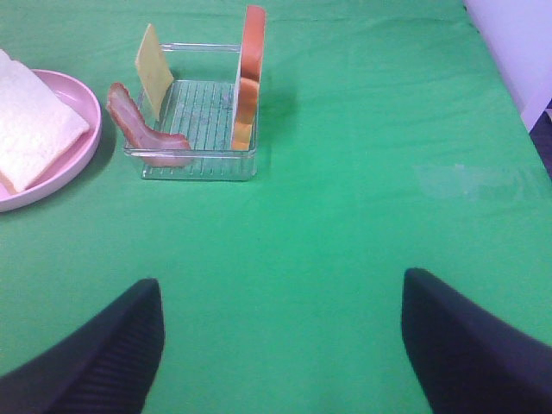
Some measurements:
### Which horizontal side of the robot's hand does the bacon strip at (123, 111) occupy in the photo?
Left.

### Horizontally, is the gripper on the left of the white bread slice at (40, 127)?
Nope.

